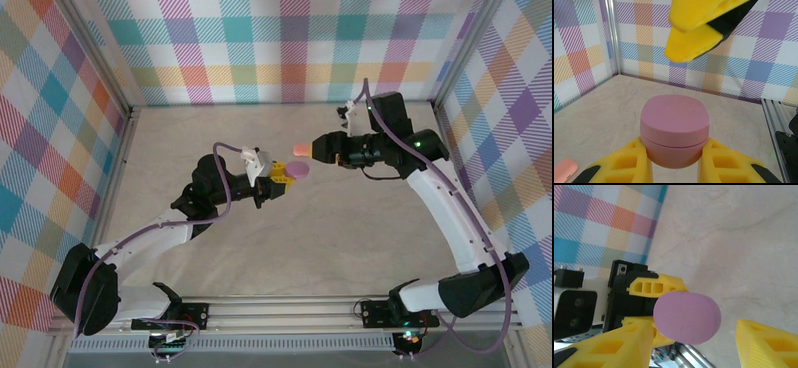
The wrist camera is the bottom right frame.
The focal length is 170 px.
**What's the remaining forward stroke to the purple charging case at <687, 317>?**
1.4 in

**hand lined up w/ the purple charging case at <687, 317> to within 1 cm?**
no

